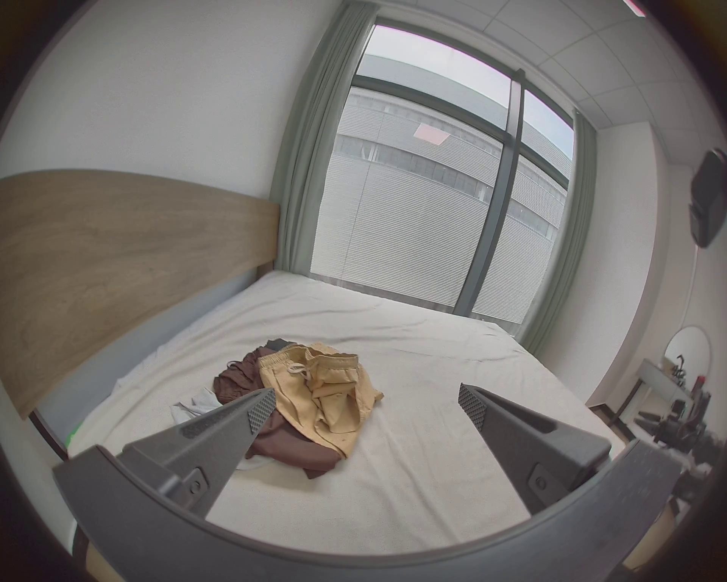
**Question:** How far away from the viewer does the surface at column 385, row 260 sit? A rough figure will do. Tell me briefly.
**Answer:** Estimated at 1.5 m.

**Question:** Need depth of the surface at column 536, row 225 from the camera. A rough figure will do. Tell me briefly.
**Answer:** The camera is 1.4 m from the surface at column 536, row 225.

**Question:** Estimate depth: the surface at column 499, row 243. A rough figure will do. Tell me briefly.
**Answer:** Depth: 1.4 m.

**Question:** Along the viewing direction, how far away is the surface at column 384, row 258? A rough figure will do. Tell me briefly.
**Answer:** The surface at column 384, row 258 sits about 1.5 m away.

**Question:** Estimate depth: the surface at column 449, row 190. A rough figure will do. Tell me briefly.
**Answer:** Maybe 1.4 m.

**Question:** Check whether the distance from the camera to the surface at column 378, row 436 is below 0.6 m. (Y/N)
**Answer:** Y

